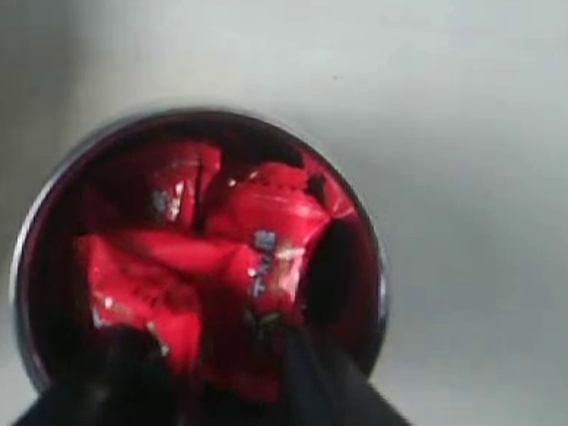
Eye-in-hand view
Q: Need to know how much deeper point (260,78) is than point (200,273).
A: about 7.0 cm
Q: How far is point (505,140) away from point (260,78)?
A: about 7.2 cm
Q: Can you tell how far point (352,380) is from the camera?
A: about 9.8 cm
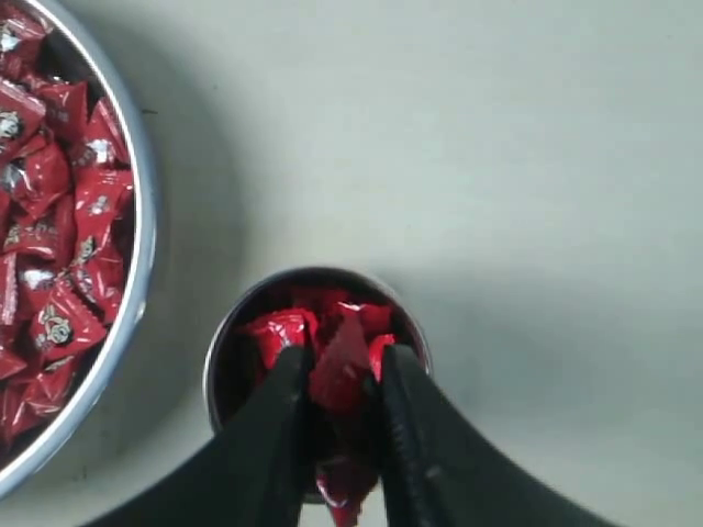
Q: How far is point (483,376) away from point (447,447)?
A: about 16.2 cm
Q: Can you tell how far point (447,447) is from the camera?
A: about 7.7 cm
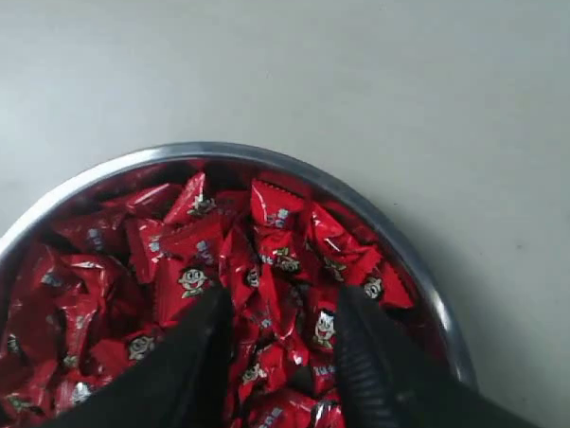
Q: How far is point (537,293) away from point (288,289)?
A: about 11.6 cm
Q: Can you tell how far point (30,32) is from the camera?
A: about 27.4 cm
